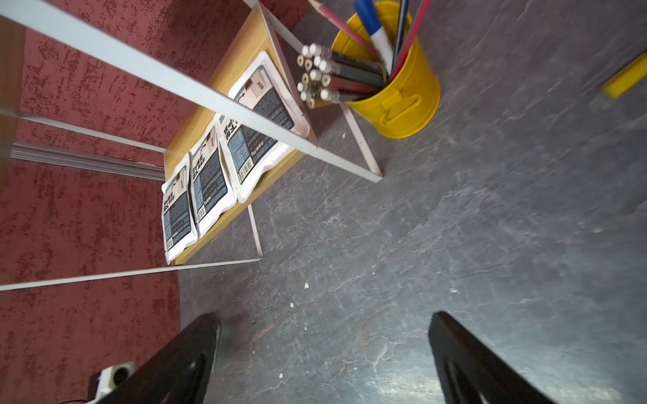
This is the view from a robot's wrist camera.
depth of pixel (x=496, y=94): 25 cm
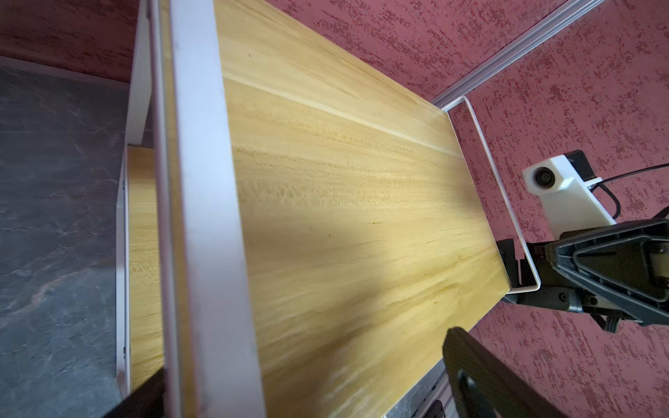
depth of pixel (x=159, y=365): 17 cm
